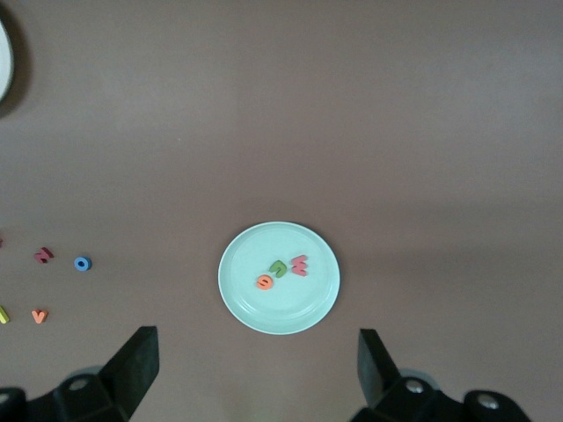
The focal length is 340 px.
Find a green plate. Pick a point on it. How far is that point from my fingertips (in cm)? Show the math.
Where the fingertips would meet: at (261, 336), depth ≈ 16.4 cm
Green plate: at (290, 311), depth ≈ 58.6 cm
Forward = object depth - fingertip depth = 58.6 - 16.4 = 42.2 cm
Right of the fingertips ≈ 2.3 cm
Down from the fingertips ≈ 11.1 cm
Distance = sqrt(forward^2 + right^2 + down^2) = sqrt(42.2^2 + 2.3^2 + 11.1^2) = 43.7 cm
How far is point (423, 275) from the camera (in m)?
0.567
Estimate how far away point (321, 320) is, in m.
0.593
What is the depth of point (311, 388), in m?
0.624
